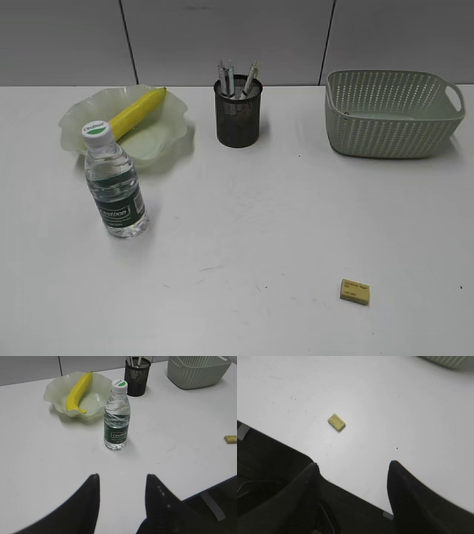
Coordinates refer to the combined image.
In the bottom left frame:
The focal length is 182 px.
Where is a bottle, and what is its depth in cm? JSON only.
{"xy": [117, 415], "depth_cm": 37.7}
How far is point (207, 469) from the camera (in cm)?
43.6
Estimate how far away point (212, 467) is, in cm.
44.1
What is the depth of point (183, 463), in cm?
44.3
